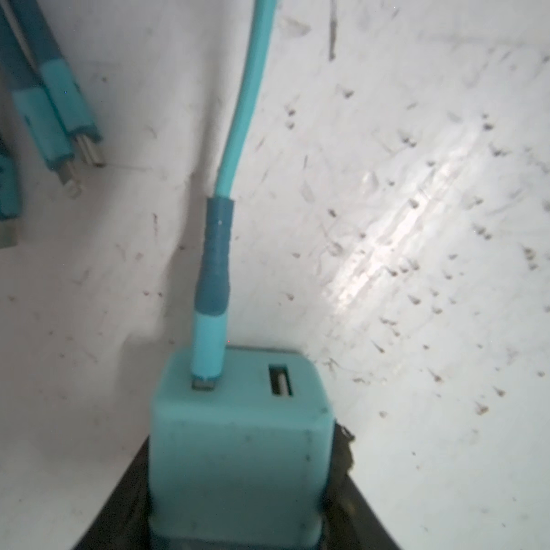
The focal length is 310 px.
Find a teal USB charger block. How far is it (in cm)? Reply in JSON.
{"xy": [241, 440], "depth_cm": 6.6}
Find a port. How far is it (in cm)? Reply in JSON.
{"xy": [281, 388], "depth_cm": 7.4}
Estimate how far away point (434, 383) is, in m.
0.088
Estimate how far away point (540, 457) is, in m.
0.093
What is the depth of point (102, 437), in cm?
9.9
